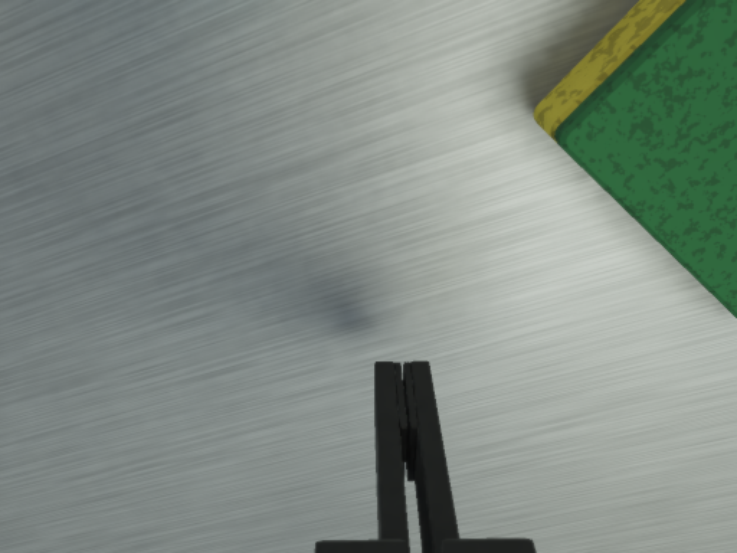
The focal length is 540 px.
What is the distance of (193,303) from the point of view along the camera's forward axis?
0.159 metres

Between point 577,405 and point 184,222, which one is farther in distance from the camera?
point 577,405

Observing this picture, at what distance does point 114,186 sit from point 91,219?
0.013 meters

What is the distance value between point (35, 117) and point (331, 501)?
6.21 inches

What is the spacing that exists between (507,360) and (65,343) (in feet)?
0.453

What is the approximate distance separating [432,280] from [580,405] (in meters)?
0.069

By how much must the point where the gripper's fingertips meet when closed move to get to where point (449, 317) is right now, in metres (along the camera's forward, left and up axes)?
(0.018, -0.016, 0.017)

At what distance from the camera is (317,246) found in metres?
0.148

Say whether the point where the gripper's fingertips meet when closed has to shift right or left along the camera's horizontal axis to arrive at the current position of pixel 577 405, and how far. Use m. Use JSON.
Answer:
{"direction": "right", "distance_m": 0.060}

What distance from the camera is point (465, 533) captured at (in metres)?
0.208

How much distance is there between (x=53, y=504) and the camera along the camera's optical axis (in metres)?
0.207

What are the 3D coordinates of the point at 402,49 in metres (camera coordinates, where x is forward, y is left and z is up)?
(0.123, -0.008, 0.052)

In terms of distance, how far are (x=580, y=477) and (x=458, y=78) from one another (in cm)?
14.5

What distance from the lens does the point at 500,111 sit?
0.423 feet

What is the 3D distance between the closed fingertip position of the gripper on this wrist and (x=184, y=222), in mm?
73

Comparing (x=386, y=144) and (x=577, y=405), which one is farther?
(x=577, y=405)

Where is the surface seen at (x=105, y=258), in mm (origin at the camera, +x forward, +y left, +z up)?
(152, 75, 5)

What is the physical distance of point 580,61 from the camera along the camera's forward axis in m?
0.121

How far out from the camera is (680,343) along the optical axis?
0.527ft

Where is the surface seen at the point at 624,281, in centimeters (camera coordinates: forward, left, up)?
(15.1, -7.2, -0.1)

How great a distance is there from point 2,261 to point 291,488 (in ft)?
0.399

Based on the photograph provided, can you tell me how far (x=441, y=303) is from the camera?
0.513ft

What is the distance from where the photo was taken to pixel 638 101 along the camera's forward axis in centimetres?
10.2
